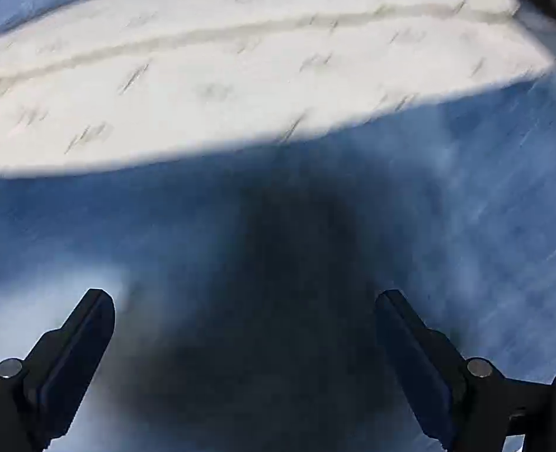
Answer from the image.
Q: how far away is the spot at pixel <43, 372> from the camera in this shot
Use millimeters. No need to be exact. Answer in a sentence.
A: The depth is 67 mm.
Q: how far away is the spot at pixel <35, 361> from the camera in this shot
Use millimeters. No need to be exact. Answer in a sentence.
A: The depth is 70 mm.
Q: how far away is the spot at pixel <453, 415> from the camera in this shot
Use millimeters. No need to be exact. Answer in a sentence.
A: The depth is 67 mm.
